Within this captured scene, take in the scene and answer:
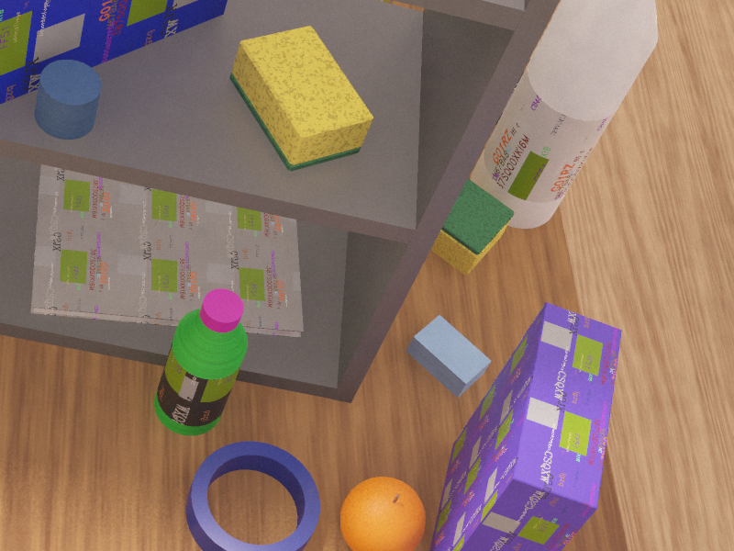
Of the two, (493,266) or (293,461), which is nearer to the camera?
(293,461)

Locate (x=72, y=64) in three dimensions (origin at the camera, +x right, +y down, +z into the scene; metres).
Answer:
(-0.199, -0.142, 0.988)

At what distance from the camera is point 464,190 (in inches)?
52.86

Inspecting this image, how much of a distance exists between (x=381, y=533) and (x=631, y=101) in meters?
2.018

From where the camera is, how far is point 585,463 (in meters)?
0.984

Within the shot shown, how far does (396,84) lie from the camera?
3.664ft

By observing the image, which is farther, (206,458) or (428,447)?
(428,447)

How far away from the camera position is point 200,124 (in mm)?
1038

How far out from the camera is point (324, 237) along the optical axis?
1.292 metres

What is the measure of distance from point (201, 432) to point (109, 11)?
34.4 centimetres

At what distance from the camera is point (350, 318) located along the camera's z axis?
1206 mm

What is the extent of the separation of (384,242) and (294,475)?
0.633 feet

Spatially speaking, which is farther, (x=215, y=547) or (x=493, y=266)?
(x=493, y=266)

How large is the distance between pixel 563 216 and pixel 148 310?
1.639m

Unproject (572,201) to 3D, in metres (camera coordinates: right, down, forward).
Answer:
(0.385, -0.139, 2.752)

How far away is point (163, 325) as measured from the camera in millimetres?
1191

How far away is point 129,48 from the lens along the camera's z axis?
1054 mm
